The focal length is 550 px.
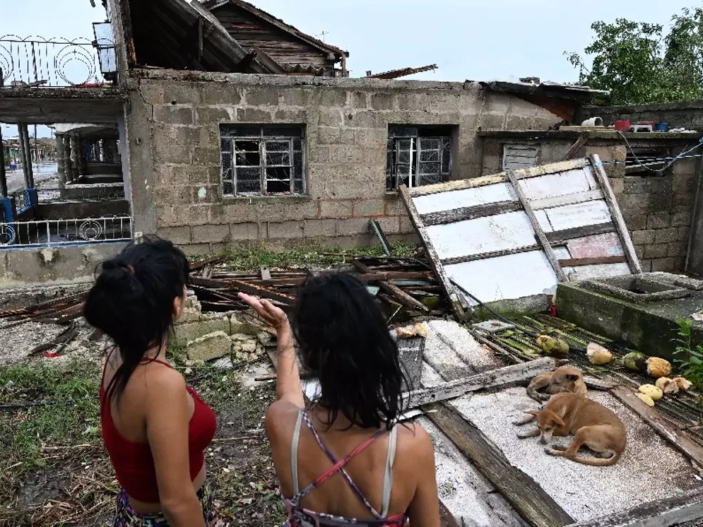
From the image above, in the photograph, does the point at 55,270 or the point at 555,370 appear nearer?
the point at 555,370

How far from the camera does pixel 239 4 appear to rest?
1503cm

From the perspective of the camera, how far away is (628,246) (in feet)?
25.3

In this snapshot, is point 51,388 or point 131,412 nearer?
point 131,412

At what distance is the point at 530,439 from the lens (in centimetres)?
415

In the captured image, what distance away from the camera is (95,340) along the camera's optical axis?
6.46 meters

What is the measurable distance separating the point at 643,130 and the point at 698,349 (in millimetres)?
5621

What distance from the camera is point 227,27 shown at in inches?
608

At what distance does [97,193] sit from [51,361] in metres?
12.6

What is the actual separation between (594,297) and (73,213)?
39.0ft

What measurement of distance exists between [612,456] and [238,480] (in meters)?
2.62

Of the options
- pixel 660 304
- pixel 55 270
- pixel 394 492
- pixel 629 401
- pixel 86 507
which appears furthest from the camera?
pixel 55 270

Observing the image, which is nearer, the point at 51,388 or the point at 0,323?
the point at 51,388

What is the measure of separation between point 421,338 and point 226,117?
5386 millimetres

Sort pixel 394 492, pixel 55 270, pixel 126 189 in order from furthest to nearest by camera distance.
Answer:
pixel 126 189 > pixel 55 270 > pixel 394 492

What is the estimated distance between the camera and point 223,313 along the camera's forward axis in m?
6.48

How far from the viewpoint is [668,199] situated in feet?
30.7

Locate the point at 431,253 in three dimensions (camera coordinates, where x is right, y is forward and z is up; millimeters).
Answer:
(1034, 7188, 124)

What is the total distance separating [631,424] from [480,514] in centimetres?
165

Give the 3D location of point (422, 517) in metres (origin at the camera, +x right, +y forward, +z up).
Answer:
(0.22, 1.70, -0.78)

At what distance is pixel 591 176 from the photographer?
8.15 metres

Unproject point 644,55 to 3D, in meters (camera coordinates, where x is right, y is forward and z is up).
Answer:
(6.67, 12.80, 4.75)

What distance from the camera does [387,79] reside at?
1011cm
